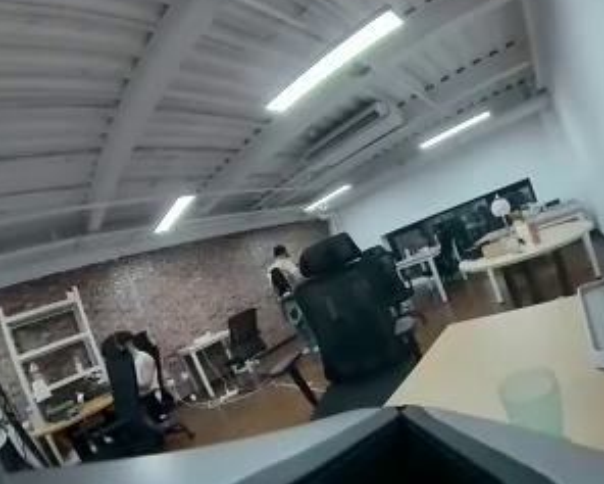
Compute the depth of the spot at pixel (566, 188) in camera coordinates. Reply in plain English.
I'd estimate 3.25 m.
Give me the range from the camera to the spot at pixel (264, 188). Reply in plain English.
Maybe 4.97 m.
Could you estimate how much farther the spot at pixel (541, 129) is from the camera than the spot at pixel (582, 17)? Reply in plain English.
Roughly 2.40 m farther from the camera.
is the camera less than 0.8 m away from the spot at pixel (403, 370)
no
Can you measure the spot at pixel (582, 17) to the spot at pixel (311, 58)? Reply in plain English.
It's about 2.32 m.
